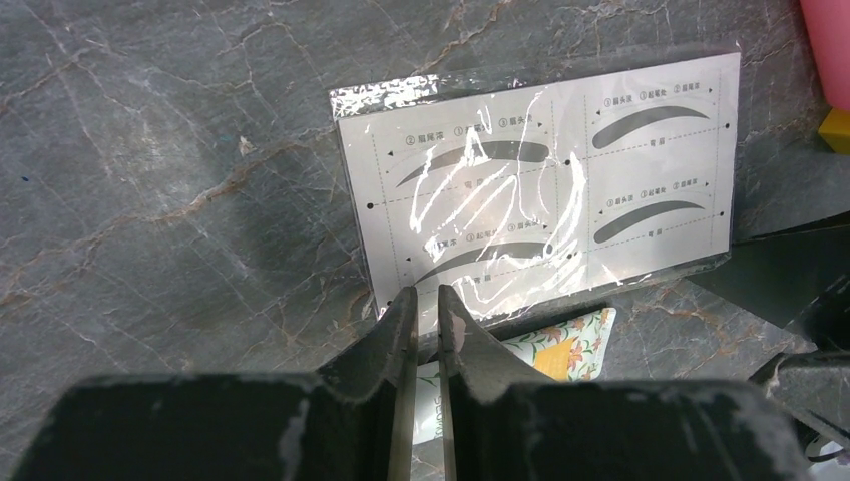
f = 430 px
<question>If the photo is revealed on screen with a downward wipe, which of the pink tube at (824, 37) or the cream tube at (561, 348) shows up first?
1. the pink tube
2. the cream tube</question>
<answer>1</answer>
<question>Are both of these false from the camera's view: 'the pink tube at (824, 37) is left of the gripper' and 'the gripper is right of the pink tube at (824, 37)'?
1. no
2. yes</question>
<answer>2</answer>
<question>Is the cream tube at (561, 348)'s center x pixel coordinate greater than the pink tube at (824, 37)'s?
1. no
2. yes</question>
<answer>1</answer>
